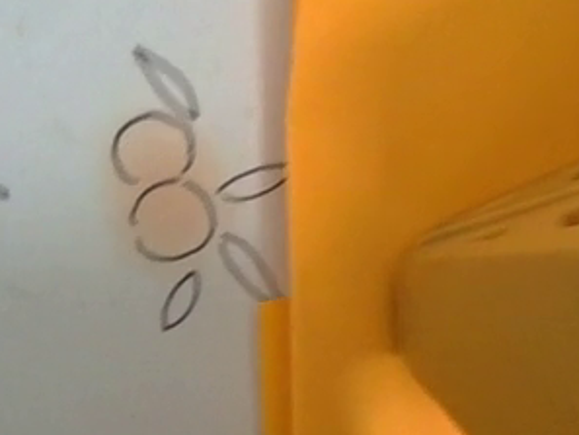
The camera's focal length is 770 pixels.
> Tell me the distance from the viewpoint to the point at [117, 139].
Around 8.5 centimetres
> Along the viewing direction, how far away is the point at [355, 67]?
Around 9.4 centimetres
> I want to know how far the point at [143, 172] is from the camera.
Around 8.7 centimetres
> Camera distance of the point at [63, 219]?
Around 8.3 centimetres
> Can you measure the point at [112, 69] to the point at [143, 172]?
Around 1.1 centimetres
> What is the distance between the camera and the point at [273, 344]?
Around 9.4 centimetres
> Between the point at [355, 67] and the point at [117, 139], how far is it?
Around 2.9 centimetres
